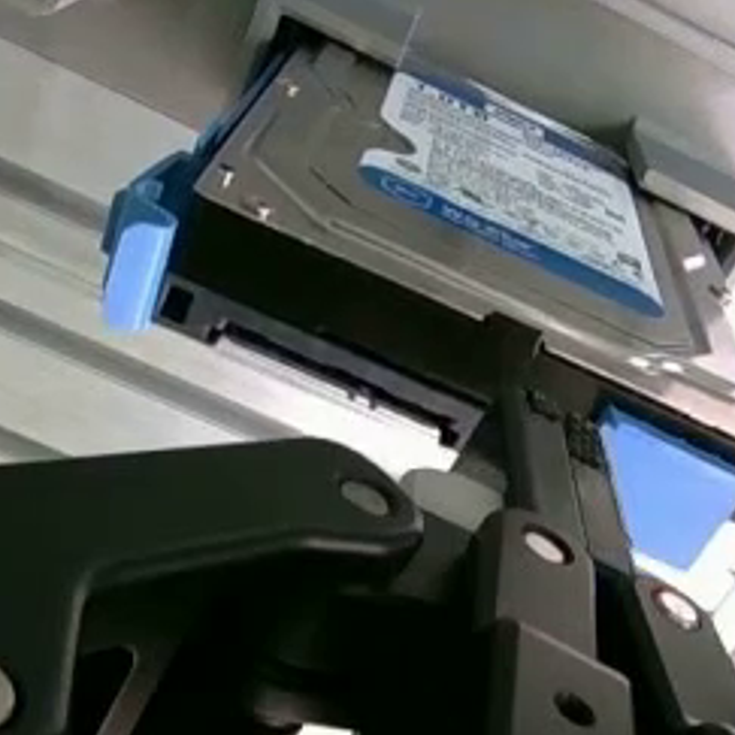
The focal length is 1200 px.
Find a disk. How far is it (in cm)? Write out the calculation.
Location: (494, 201)
Opposite edges: (256, 103), (720, 311)
Apparent span = sqrt((720 - 256)^2 + (311 - 103)^2) = 508 px
Actual span ≈ 9.4 cm
Depth = focal length * actual span / apparent span = 1200 * 9.4 / 508 = 22.2 cm
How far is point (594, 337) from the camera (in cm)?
18.8
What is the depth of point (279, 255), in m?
0.172
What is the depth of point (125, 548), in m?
0.090
